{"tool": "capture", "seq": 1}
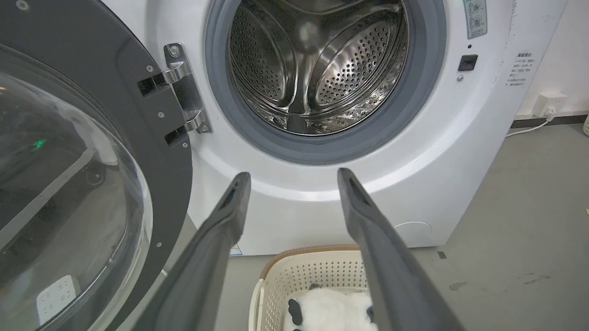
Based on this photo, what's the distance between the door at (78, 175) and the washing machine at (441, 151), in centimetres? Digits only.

51.2

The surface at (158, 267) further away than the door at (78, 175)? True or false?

True

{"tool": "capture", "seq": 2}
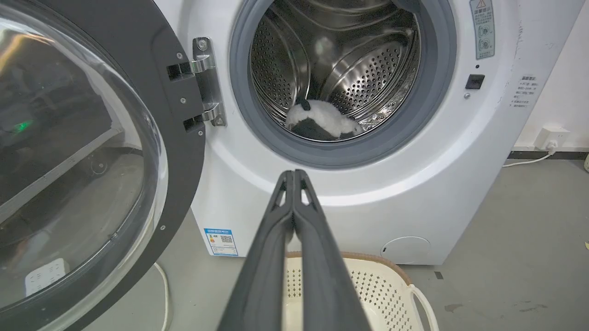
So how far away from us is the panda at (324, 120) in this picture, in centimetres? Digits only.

54.1

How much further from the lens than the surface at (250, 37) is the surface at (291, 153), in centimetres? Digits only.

10.7

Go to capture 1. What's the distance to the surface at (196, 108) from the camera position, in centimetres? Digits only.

35.8

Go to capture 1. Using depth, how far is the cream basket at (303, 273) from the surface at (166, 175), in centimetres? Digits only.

36.8

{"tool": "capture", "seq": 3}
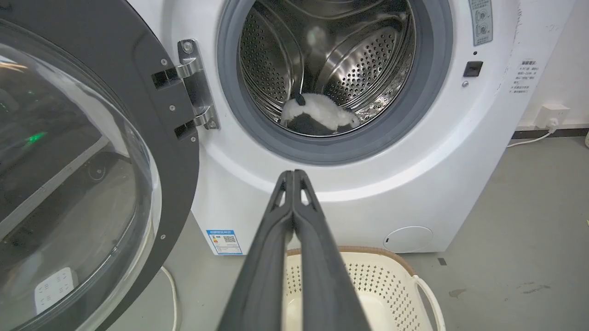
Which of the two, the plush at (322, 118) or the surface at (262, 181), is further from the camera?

plush at (322, 118)

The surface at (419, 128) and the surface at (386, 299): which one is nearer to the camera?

surface at (419, 128)

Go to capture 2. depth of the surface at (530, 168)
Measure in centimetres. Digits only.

89.2

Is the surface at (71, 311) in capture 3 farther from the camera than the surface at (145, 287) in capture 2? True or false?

False

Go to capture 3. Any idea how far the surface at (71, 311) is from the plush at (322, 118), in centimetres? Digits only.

51.5

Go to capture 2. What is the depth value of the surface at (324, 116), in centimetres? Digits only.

54.2

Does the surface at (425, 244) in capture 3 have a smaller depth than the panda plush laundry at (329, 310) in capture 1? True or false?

False

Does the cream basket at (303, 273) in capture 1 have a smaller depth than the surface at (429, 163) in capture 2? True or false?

False

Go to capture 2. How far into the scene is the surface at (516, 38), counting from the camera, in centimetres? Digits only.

28.0

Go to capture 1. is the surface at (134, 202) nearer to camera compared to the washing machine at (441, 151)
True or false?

True

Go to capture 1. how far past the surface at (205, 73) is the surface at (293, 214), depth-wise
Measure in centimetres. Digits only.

15.8

